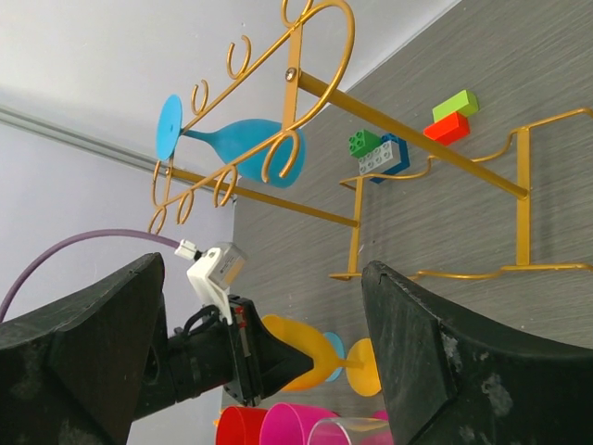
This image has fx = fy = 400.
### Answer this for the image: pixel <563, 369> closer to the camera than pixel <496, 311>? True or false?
true

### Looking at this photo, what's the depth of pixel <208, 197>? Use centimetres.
about 111.0 centimeters

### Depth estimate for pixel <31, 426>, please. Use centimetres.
about 6.5 centimeters

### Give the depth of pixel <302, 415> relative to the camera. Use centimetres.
about 41.6 centimeters

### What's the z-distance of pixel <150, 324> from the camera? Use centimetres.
about 13.4 centimeters

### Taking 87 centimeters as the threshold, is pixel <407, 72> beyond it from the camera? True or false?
false

